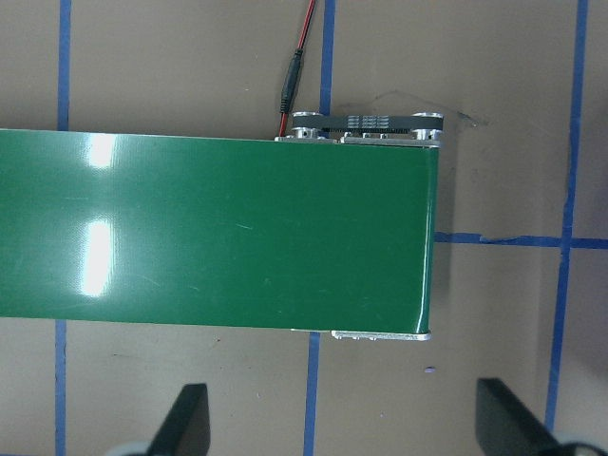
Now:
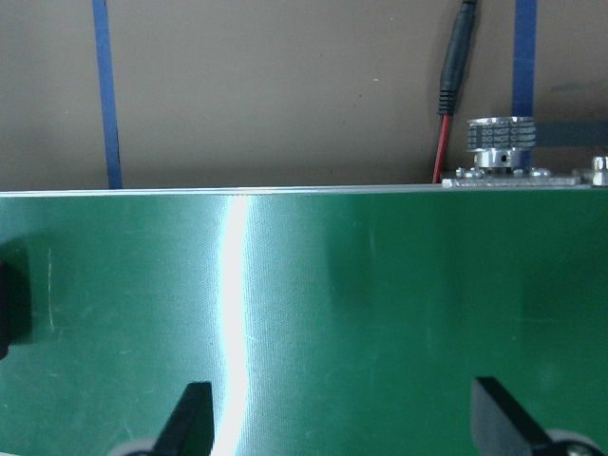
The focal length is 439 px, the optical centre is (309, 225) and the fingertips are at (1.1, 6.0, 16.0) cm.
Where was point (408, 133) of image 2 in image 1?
[263, 121]
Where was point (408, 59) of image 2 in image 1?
[264, 80]
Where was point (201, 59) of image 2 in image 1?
[136, 63]
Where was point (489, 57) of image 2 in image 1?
[308, 85]
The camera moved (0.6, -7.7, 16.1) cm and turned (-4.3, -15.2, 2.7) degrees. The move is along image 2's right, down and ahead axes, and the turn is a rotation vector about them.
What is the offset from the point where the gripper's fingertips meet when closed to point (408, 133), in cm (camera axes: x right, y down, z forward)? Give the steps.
Same point in image 1: (263, 121)
Lens distortion: small
Without the rotation = (263, 121) rotated by (4.3, 15.2, -2.7) degrees = (375, 84)
Shift in y = 84 - 133 = -49 px
Pixels from centre = 84 - 225 = -141 px
Depth = (focal length · move down - pixels from centre · move ahead) / shift = (439 · (-7.7) - (-141) · 16.1) / (-49) = (-3380.3 - (-2270.1)) / (-49) = -1110.2 / (-49) = 22.7 cm
Right of the camera = (x - centre x) · depth / focal length = (408 - 309) · 22.7 / 439 = 5.1 cm
Down from the camera = (y - centre y) · depth / focal length = (133 - 225) · 22.7 / 439 = -4.8 cm
Offset = (right, down, depth) - fingertips = (5.1, -4.8, 22.7) - (1.1, 6.0, 16.0) = (4.0, -10.8, 6.7) cm
Would the fingertips close on that exact spot? no
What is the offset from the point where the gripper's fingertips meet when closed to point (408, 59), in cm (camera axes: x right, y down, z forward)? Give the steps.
Same point in image 1: (264, 80)
Lens distortion: small
Without the rotation = (264, 80) rotated by (4.3, 15.2, -2.7) degrees = (374, 41)
Shift in x = 374 - 408 = -34 px
Pixels from centre = 374 - 309 = 65 px
Depth = (focal length · move right - pixels from centre · move ahead) / shift = (439 · 0.6 - 65 · 16.1) / (-34) = (263.4 - 1046.5) / (-34) = -783.1 / (-34) = 23.0 cm
Right of the camera = (x - centre x) · depth / focal length = (408 - 309) · 23.0 / 439 = 5.2 cm
Down from the camera = (y - centre y) · depth / focal length = (59 - 225) · 23.0 / 439 = -8.7 cm
Offset = (right, down, depth) - fingertips = (5.2, -8.7, 23.0) - (1.1, 6.0, 16.0) = (4.1, -14.7, 7.0) cm
Would the fingertips close on that exact spot? no
